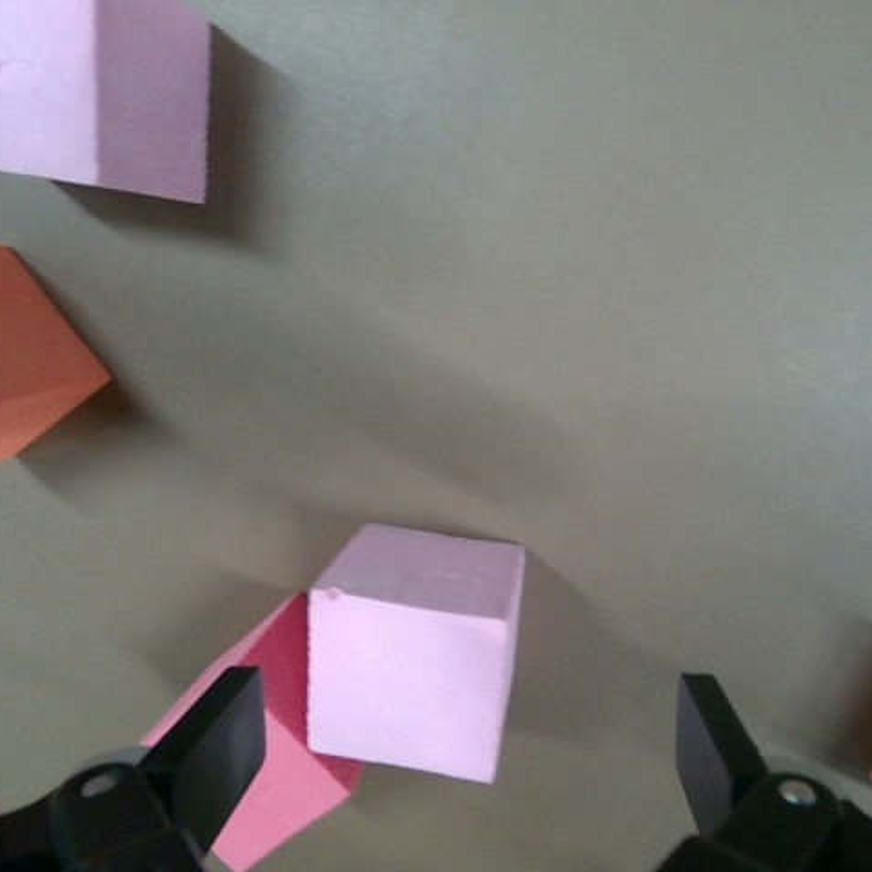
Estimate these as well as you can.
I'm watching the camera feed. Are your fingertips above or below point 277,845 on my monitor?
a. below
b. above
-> b
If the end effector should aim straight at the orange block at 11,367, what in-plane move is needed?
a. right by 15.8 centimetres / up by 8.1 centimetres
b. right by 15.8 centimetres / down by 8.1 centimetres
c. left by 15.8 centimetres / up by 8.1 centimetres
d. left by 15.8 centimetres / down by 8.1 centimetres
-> c
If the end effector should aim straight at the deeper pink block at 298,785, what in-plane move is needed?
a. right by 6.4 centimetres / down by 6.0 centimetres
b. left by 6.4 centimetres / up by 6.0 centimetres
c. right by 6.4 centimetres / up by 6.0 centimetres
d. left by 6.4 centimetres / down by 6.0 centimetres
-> d
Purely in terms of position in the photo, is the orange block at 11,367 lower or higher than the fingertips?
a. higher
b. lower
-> a
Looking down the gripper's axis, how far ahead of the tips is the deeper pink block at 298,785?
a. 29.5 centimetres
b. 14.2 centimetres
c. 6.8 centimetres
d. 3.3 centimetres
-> c
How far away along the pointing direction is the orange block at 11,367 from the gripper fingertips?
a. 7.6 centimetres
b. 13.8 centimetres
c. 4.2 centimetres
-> a
